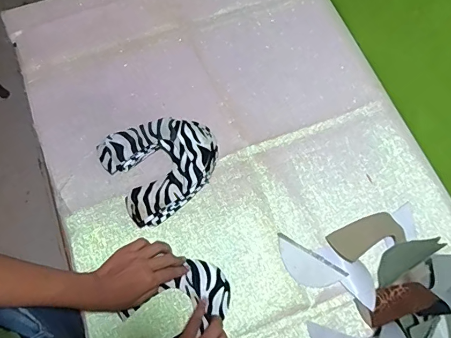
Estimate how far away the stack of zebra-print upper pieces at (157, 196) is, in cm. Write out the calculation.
Opposite edges: (125, 201), (218, 149)
Physical size ≈ 17.4 cm
Apparent size = √((218 − 125)² + (201 − 149)²) = 107 px
Focal length ≈ 410 px
Distance = focal length × physical size / apparent size = 410 × 17.4 / 107 = 66.7 cm
